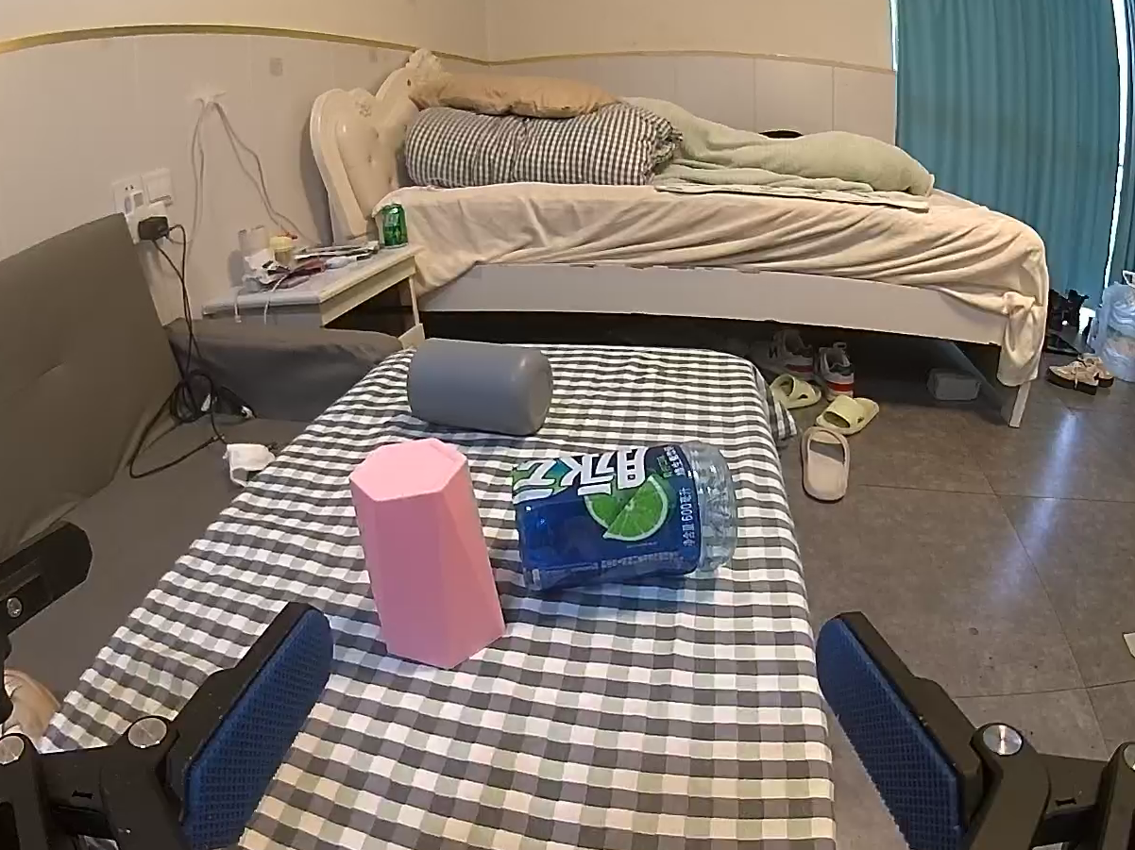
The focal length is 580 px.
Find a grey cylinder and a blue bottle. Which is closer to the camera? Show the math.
Grey cylinder: pixel (465, 385), depth ≈ 43.9 cm
Blue bottle: pixel (633, 513), depth ≈ 27.9 cm
Compare the depths: 27.9 < 43.9
Closer: blue bottle
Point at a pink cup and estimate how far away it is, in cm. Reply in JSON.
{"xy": [413, 491], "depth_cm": 23.0}
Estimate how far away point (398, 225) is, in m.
1.433
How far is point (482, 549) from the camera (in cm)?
26.2
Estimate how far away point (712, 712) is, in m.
0.233
